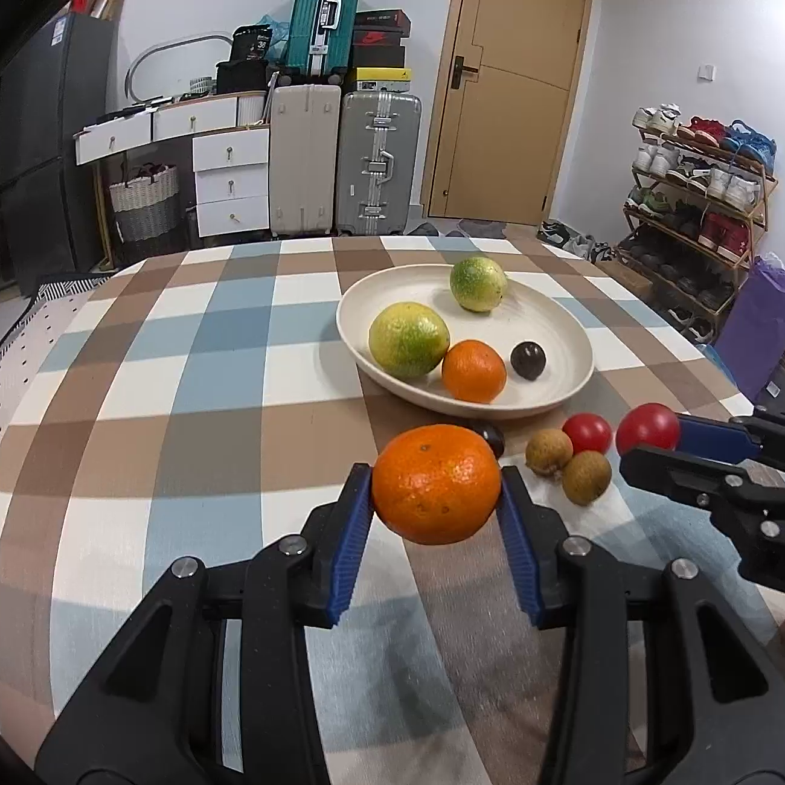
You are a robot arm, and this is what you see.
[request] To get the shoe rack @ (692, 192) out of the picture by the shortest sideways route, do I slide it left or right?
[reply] Right.
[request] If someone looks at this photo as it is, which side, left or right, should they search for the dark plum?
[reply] Right.
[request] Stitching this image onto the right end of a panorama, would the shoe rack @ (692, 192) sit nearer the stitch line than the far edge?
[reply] No.
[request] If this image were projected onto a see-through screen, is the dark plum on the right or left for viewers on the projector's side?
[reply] Right.
